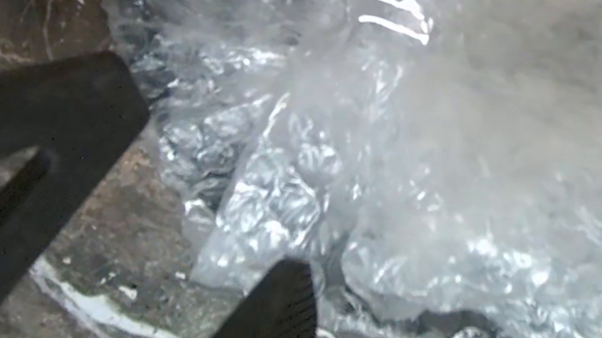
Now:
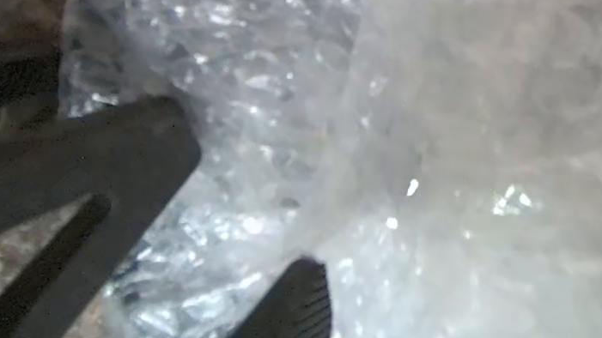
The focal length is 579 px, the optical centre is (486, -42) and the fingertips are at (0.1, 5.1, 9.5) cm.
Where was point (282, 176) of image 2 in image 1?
[284, 15]
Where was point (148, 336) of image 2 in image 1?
[178, 149]
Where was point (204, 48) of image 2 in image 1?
out of view
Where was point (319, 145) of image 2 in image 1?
out of view
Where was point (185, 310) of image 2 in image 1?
[208, 124]
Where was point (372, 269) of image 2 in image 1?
[359, 86]
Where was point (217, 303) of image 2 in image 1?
[234, 119]
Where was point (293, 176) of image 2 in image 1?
[293, 14]
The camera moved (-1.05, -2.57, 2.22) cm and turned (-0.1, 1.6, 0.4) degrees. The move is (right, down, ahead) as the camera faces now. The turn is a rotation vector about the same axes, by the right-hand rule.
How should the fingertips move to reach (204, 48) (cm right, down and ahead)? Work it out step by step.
In image 1: out of view, so can't triangulate
Depth by eye ≈ 10.4 cm
Right of the camera = (x − centre x) × depth ÷ focal length = (204 − 486) × 10.4 ÷ 579 = -5.1 cm
Down from the camera = (y − centre y) × depth ÷ focal length = (48 − (-42)) × 10.4 ÷ 579 = 1.6 cm
From the fingertips = (right, down, depth) − fingertips = (-5.1, 1.6, 10.4) − (0.1, 5.1, 9.5) = (-5.2, -3.5, 0.9) cm
Would the fingertips close on that exact spot? no
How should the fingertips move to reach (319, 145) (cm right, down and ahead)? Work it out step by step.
In image 1: out of view, so can't triangulate
Depth by eye ≈ 11.0 cm
Right of the camera ≈ -3.2 cm
Down from the camera ≈ 3.3 cm
From the fingertips = (right, down, depth) − fingertips = (-3.2, 3.3, 11.0) − (0.1, 5.1, 9.5) = (-3.3, -1.8, 1.5) cm
Would the fingertips close on that exact spot? no
